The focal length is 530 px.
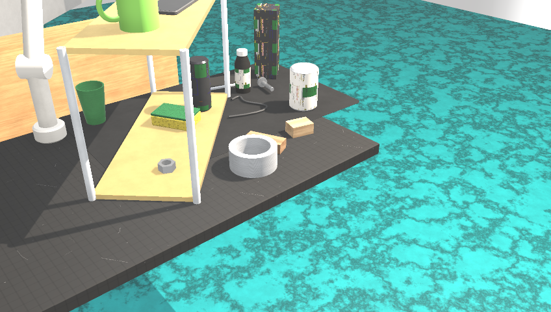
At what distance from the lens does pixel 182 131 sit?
4.129 feet

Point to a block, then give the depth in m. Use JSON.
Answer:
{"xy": [299, 127], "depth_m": 1.249}

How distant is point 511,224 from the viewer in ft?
7.91

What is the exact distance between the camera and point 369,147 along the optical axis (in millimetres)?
1221

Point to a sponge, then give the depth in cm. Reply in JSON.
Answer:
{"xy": [173, 116], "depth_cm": 125.5}

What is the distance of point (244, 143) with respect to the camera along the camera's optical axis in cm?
116.0

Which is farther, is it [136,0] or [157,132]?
[157,132]

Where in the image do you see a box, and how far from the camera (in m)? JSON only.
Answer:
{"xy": [266, 40], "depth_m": 1.513}

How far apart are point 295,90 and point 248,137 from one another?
0.26 metres

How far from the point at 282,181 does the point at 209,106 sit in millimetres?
365

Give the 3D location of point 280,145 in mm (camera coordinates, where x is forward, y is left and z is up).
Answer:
(1179, -11, 22)

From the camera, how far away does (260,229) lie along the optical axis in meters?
2.37

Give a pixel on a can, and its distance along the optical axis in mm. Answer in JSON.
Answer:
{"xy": [303, 86], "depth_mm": 1343}

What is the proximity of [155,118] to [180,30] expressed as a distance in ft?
1.16

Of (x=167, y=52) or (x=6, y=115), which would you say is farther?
(x=6, y=115)

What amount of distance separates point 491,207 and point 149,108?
5.991 feet

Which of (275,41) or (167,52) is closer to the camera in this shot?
(167,52)

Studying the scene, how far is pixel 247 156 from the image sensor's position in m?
1.09

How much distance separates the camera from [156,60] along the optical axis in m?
1.80

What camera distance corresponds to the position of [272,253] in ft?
7.32

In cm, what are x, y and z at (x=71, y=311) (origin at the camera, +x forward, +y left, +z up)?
(194.8, 75.1, -57.4)
